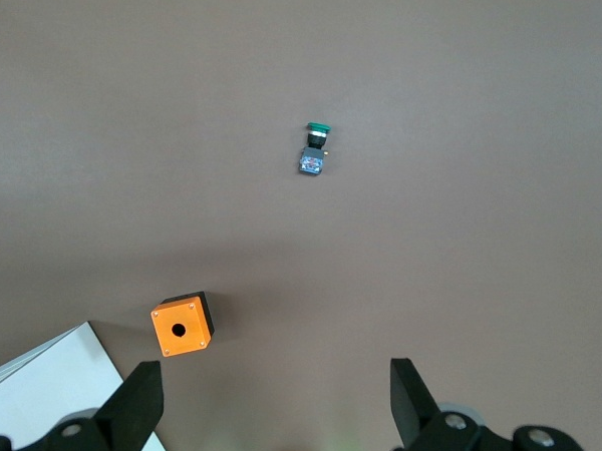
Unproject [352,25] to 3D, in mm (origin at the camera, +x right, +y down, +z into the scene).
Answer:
(81, -315, 607)

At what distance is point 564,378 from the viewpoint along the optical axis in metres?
0.69

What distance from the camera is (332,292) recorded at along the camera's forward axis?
2.188 ft

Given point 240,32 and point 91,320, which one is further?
point 91,320

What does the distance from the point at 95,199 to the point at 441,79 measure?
1.970ft

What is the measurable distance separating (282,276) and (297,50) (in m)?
0.37

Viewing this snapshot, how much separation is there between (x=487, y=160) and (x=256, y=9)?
1.454 feet

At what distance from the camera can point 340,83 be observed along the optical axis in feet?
2.03

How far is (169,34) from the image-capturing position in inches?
24.00

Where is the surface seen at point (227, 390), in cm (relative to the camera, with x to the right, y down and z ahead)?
(-13.2, 29.5, 69.3)

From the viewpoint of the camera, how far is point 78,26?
609 millimetres

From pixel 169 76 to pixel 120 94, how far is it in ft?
0.28

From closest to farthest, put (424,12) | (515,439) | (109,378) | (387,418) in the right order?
(515,439), (424,12), (109,378), (387,418)

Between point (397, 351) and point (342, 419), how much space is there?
162 millimetres

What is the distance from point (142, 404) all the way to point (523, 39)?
72.0cm

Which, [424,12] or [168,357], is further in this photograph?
[168,357]

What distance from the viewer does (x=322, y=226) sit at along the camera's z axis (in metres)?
0.65

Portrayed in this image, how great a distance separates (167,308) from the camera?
1.985ft

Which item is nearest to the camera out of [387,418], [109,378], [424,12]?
[424,12]

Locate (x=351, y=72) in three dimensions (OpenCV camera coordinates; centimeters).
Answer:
(8.1, -24.4, 61.7)

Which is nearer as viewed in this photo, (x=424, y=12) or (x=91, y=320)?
(x=424, y=12)

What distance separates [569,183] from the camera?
2.096 feet

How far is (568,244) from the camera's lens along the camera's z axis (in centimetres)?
65.3
